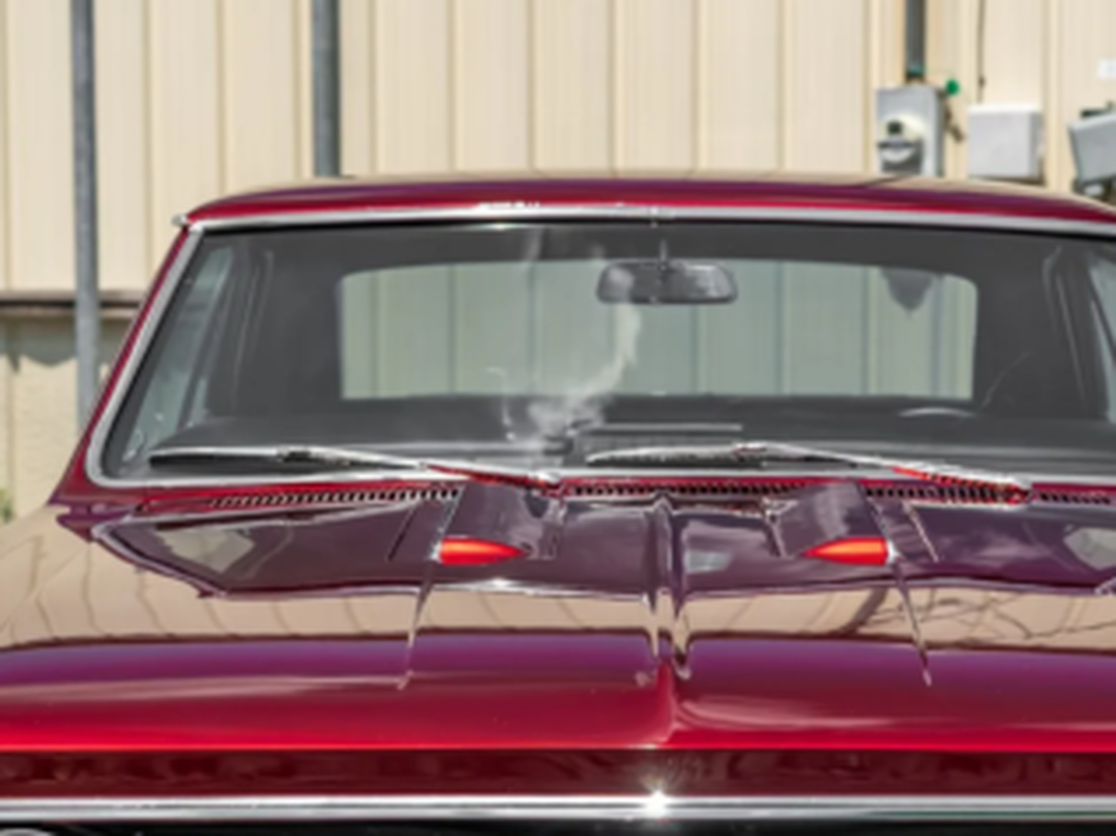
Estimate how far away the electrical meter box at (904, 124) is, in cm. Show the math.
Edges: (908, 83), (908, 176)
Physical size ≈ 33.0 cm
Apparent size = 176 − 83 = 93 px
Focal length ≈ 2760 px
Distance from the camera = focal length × physical size / apparent size = 2760 × 33.0 / 93 = 979.4 cm
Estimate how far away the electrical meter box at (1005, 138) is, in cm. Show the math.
Edges: (1004, 103), (1004, 180)
Physical size ≈ 27.2 cm
Apparent size = 180 − 103 = 77 px
Distance from the camera = focal length × physical size / apparent size = 2760 × 27.2 / 77 = 975.0 cm
